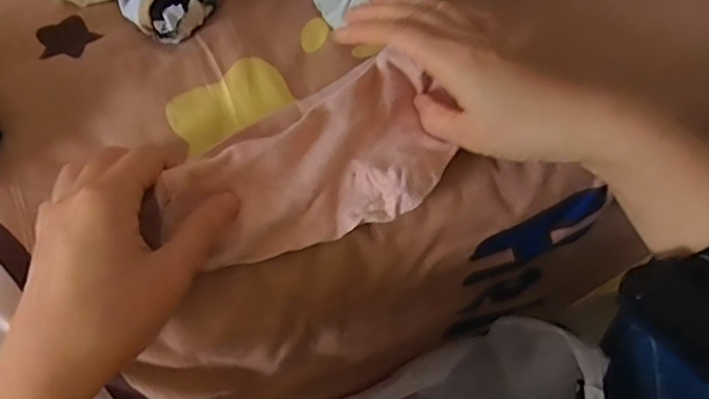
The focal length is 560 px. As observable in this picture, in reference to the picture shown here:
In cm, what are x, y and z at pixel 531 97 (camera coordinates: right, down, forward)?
(9.4, -5.4, 29.9)

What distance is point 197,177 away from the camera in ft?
0.952

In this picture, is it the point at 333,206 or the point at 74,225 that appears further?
the point at 333,206

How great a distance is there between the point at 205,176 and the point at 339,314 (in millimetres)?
133

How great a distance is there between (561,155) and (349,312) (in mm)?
165

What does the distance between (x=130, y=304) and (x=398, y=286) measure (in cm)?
18.1

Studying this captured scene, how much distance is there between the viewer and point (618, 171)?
11.75 inches

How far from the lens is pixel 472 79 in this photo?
0.309 m

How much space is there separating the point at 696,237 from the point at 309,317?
0.219 metres

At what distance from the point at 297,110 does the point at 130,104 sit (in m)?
0.107

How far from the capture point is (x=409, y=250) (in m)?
0.355

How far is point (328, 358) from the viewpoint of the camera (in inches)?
16.32

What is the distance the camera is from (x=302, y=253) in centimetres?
32.6

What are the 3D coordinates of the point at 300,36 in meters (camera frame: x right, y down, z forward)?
(-0.038, -0.115, 0.399)

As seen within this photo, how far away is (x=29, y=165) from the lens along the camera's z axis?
1.090 ft

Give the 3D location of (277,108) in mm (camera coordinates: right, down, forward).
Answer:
(-49, -58, 361)

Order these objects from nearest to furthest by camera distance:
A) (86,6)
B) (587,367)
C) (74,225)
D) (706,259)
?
1. (74,225)
2. (706,259)
3. (86,6)
4. (587,367)

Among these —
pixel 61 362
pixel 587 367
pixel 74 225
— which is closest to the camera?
pixel 61 362

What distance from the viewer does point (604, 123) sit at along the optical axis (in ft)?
0.940

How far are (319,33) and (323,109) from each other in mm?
97

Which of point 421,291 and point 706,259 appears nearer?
point 706,259

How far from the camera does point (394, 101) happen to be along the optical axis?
354mm

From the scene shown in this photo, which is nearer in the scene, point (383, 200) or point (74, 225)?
point (74, 225)
